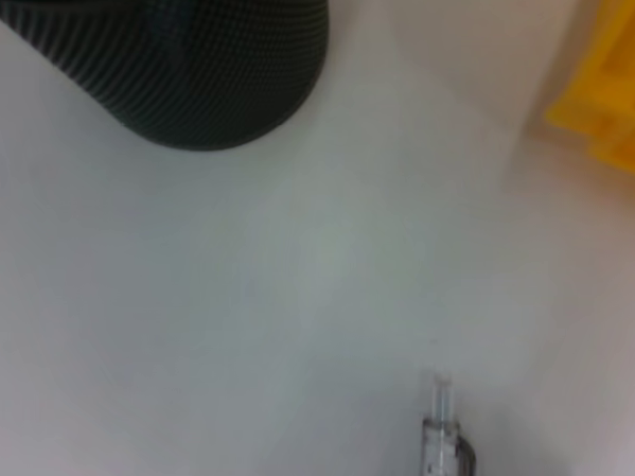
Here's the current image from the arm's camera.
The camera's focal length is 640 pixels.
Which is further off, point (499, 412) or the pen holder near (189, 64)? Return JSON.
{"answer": "point (499, 412)"}
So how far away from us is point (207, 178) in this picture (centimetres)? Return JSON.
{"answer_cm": 19.9}
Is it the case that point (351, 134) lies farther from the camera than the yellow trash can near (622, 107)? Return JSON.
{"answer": true}
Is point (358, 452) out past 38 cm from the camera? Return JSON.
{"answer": false}
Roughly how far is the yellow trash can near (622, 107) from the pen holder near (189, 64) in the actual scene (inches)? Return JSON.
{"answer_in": 3.6}
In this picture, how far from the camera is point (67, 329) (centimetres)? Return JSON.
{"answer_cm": 19.6}
